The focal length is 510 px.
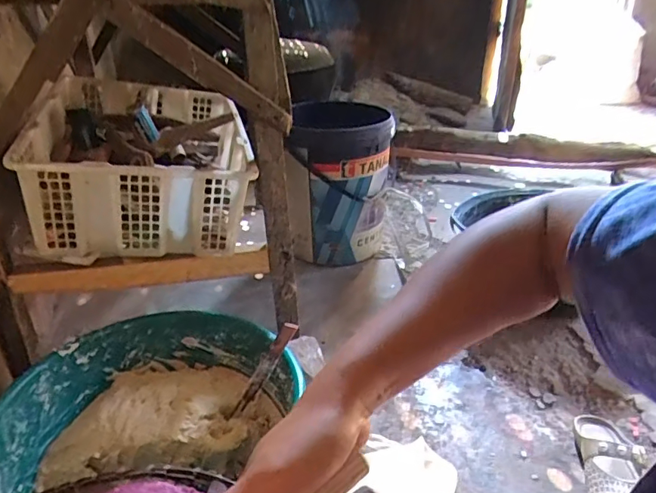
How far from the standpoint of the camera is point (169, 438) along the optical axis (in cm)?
78.8

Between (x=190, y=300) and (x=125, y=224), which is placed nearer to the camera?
(x=125, y=224)

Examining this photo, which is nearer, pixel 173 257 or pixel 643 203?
pixel 643 203

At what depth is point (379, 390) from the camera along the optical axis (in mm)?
337

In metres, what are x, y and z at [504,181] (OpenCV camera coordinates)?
(0.692, -0.253, 2.008)

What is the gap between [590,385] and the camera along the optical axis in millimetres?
1015

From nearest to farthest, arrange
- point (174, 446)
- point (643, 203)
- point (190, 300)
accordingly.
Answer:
1. point (643, 203)
2. point (174, 446)
3. point (190, 300)

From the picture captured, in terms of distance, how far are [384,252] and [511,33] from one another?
146.6 centimetres

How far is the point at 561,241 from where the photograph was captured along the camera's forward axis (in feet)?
1.200

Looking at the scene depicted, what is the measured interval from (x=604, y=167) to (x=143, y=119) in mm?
1513

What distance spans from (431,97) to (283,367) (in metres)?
2.156

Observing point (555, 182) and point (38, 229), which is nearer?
point (38, 229)

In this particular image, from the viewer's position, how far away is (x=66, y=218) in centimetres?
79.7

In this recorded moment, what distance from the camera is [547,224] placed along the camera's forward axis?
381 mm

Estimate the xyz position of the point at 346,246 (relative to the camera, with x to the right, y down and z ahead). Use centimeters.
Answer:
(5.2, -0.1, 143.0)

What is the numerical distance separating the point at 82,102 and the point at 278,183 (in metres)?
0.600

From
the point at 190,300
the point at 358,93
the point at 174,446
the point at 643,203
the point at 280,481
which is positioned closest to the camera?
the point at 280,481

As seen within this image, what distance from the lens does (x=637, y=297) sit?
0.998 feet

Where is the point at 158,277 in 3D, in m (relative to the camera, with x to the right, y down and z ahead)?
(-0.308, 0.057, 0.929)

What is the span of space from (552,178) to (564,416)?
1138mm

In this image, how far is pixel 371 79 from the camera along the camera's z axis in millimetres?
2754

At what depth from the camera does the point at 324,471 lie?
292 mm

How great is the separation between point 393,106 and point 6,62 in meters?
1.935
